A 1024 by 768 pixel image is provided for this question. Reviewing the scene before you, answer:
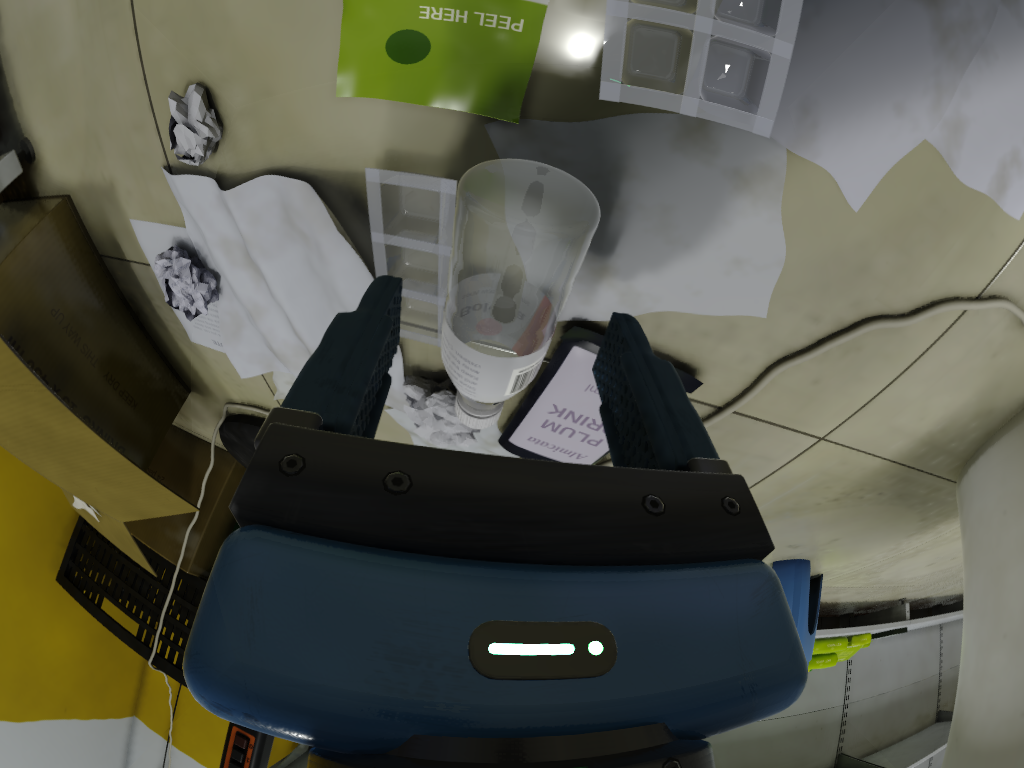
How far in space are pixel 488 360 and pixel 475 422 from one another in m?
0.084

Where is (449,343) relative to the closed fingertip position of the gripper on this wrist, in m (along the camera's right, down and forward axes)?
(-0.026, 0.003, 0.038)

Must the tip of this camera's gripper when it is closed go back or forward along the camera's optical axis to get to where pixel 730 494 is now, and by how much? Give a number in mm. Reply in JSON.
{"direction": "back", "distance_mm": 81}

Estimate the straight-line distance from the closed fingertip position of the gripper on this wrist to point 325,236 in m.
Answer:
0.114

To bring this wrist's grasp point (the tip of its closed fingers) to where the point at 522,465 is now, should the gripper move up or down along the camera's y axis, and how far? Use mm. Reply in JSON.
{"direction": "down", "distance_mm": 36}

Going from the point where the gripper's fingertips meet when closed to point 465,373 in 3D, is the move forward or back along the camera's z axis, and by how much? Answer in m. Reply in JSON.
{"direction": "forward", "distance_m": 0.044}

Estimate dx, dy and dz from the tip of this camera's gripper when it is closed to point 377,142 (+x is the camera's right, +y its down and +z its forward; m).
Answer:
(-0.058, -0.088, 0.005)

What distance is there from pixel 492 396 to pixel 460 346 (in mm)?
37

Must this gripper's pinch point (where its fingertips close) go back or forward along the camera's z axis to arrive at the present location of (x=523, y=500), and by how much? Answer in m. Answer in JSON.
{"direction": "back", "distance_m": 0.089}

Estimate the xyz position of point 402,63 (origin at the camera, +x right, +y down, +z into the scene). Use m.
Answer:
(-0.043, -0.127, 0.123)

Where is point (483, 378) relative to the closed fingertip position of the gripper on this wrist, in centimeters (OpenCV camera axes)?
(-1.0, 1.9, 4.2)

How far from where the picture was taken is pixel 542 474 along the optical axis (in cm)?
6.8

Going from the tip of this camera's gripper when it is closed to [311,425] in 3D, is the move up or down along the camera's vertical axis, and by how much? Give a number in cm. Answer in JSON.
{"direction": "down", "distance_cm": 3.0}

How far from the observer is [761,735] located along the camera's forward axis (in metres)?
0.785

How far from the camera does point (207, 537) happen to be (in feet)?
1.959

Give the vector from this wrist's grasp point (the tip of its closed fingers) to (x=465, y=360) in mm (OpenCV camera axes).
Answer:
(-18, 11, 36)

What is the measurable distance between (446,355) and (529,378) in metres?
0.043

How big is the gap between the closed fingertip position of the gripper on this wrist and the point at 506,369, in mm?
39

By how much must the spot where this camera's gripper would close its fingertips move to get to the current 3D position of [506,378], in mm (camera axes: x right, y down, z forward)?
(0, 19, 42)

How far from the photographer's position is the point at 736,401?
0.240m
